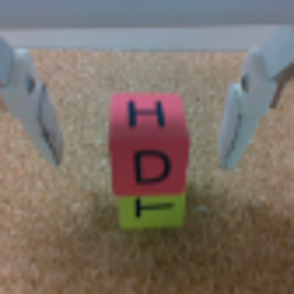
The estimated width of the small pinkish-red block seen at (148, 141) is three centimetres.
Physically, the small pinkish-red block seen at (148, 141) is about five centimetres in length.
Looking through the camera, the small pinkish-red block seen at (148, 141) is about fifteen centimetres away.
